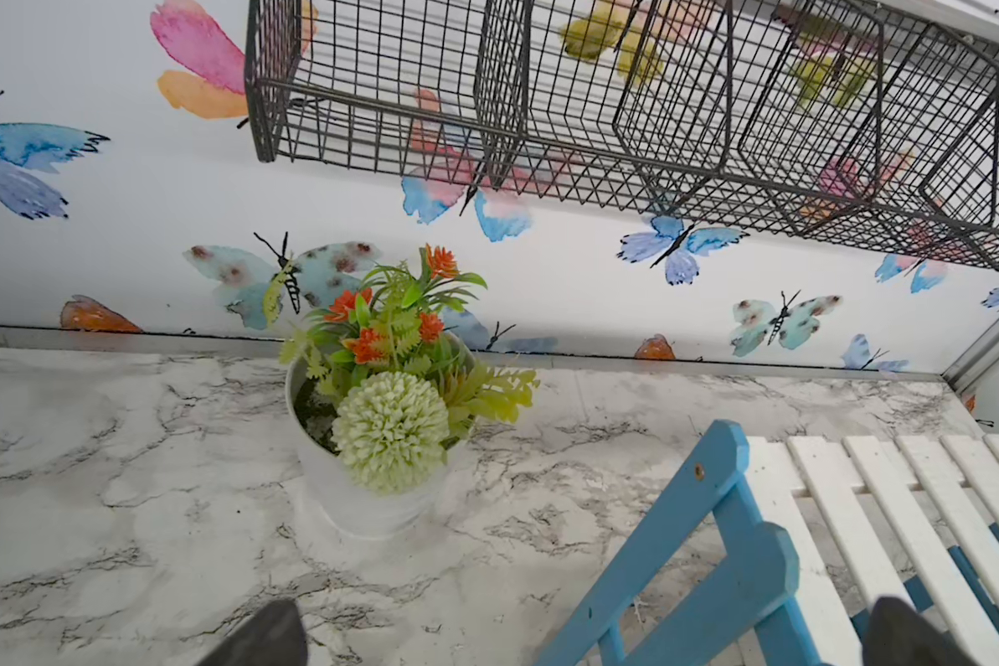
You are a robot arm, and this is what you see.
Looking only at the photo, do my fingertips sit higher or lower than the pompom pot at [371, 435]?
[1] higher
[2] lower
[2] lower

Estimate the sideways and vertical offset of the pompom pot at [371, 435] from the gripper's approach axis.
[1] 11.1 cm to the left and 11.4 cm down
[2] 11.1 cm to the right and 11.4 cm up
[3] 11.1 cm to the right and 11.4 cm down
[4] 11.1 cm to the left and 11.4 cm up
[1] 11.1 cm to the left and 11.4 cm down

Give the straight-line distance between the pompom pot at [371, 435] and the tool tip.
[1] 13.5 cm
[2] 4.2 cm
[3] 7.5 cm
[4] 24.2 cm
[4] 24.2 cm

